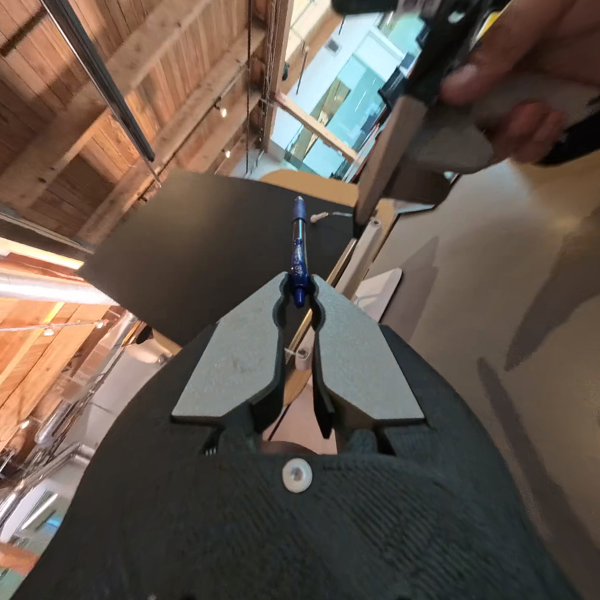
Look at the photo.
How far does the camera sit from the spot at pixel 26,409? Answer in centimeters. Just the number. 428.1
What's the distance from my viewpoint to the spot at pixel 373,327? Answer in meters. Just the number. 0.094
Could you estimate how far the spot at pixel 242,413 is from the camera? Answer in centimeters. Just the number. 6.6
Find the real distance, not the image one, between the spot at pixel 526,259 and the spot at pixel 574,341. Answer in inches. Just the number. 3.4
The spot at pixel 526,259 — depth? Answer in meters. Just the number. 0.208
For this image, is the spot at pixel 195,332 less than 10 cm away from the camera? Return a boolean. false
